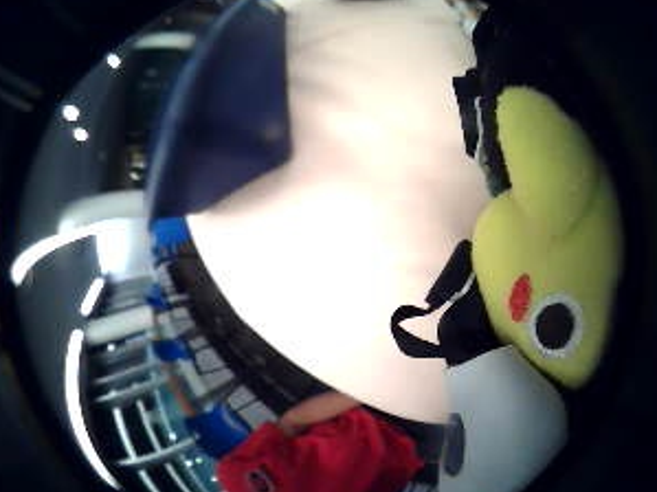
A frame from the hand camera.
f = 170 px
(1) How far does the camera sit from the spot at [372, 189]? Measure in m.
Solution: 0.106 m
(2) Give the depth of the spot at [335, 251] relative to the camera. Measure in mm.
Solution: 125 mm
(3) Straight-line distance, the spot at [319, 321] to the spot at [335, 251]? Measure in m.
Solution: 0.066 m
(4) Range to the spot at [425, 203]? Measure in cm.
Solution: 9.3 cm
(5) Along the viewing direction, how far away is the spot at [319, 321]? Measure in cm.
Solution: 14.2 cm
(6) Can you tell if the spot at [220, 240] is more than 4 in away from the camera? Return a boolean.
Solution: True
